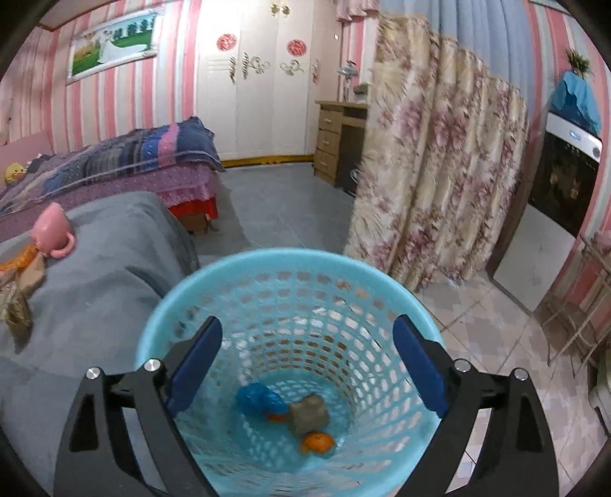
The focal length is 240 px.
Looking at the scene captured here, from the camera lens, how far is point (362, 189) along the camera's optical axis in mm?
622

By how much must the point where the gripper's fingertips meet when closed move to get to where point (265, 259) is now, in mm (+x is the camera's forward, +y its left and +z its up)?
(128, 46, 27)

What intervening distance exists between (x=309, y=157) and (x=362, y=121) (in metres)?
1.24

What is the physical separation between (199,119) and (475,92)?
2.25 m

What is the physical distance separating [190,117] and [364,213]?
2673 millimetres

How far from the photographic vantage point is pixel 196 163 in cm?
93.0

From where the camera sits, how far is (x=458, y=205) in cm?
68.3

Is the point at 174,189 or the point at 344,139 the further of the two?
the point at 344,139

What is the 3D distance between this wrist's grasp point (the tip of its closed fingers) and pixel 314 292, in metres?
0.15

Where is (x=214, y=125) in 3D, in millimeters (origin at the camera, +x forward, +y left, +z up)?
(2001, 919, 1263)

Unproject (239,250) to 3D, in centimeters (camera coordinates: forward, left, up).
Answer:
(111.9, 32.6, -0.1)

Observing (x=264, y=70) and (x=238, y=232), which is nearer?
(x=238, y=232)

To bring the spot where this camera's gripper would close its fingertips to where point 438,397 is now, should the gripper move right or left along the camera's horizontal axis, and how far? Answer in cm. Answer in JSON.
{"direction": "right", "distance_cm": 4.4}

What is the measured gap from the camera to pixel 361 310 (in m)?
0.26

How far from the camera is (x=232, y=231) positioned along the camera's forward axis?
50.03 inches

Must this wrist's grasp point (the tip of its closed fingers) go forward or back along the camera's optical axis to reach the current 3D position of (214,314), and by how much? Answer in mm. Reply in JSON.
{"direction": "forward", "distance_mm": 105}

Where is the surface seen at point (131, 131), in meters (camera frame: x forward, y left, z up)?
(1.899, 2.015, 1.376)

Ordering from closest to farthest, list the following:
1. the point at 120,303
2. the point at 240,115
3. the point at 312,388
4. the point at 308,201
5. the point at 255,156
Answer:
the point at 120,303, the point at 312,388, the point at 308,201, the point at 240,115, the point at 255,156

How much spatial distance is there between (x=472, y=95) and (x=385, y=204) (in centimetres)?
47.6

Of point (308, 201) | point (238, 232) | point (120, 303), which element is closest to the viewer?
point (120, 303)

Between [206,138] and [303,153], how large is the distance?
173.6 centimetres

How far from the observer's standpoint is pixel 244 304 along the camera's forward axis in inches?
10.45

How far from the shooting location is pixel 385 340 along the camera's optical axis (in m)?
0.24

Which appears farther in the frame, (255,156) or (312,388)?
(255,156)

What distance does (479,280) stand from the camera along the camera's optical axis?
1.03 metres

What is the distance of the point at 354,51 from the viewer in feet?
6.15

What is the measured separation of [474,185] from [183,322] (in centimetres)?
98.3
